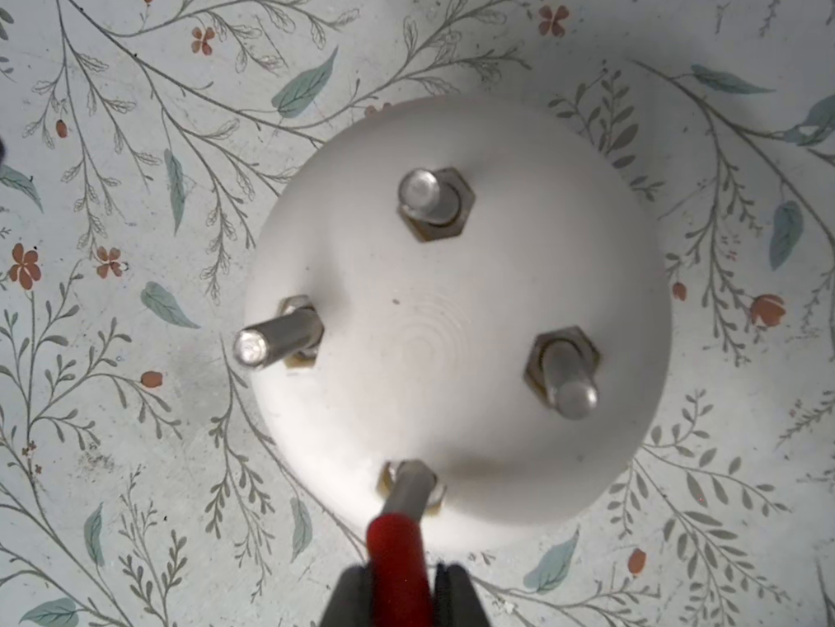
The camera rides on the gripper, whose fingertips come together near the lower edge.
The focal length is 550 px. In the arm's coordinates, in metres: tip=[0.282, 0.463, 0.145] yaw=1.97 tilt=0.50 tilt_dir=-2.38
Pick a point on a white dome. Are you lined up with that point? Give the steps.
White dome: pixel (457, 325)
Spot straight below the gripper: (413, 596)
Error right in the image ≈ 0.006 m
Error up in the image ≈ 0.043 m
Image right, in the arm's axes = (cos(yaw), sin(yaw)) = (cos(1.97), sin(1.97)) = (-0.389, 0.921)
Image up, in the arm's axes = (-sin(yaw), cos(yaw)) = (-0.921, -0.389)
Move = error right · image right + error up · image up = 0.006 · (-0.389, 0.921) + 0.043 · (-0.921, -0.389) = (-0.042, -0.011) m
Target = tip + move = (0.282, 0.463) + (-0.042, -0.011) = (0.240, 0.452) m
Length of the move = √((-0.042)² + (-0.011)²) = 0.043 m
Lined up (within 0.02 m)? 0.043 ≥ 0.02, so no
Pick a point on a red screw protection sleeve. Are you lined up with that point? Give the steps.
Red screw protection sleeve: pixel (395, 591)
Spot straight below the gripper: (413, 596)
Error right in the image ≈ 0.000 m
Error up in the image ≈ 0.009 m
Image right, in the arm's axes = (cos(yaw), sin(yaw)) = (cos(1.97), sin(1.97)) = (-0.389, 0.921)
Image up, in the arm's axes = (-sin(yaw), cos(yaw)) = (-0.921, -0.389)
Move = error right · image right + error up · image up = 0.000 · (-0.389, 0.921) + 0.009 · (-0.921, -0.389) = (-0.008, -0.004) m
Target = tip + move = (0.282, 0.463) + (-0.008, -0.004) = (0.274, 0.459) m
Length of the move = √((-0.008)² + (-0.004)²) = 0.009 m
Lined up (within 0.02 m)? 0.009 < 0.02, so yes
